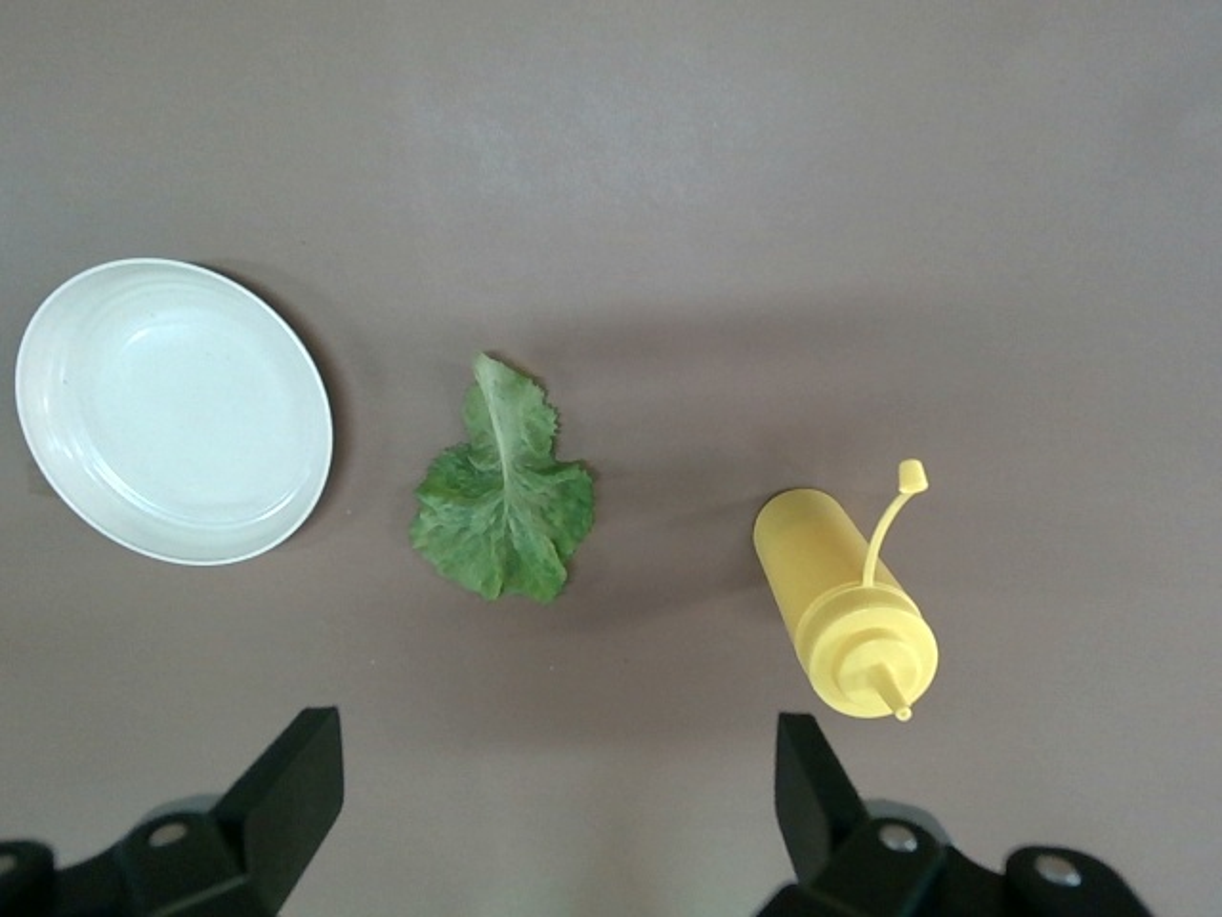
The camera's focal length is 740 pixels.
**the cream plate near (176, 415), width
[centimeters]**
20.0

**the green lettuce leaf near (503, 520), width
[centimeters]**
11.1

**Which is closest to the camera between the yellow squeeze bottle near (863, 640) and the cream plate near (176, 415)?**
yellow squeeze bottle

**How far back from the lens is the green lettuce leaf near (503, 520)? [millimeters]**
489

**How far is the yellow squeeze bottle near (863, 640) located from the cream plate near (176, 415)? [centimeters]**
44.4

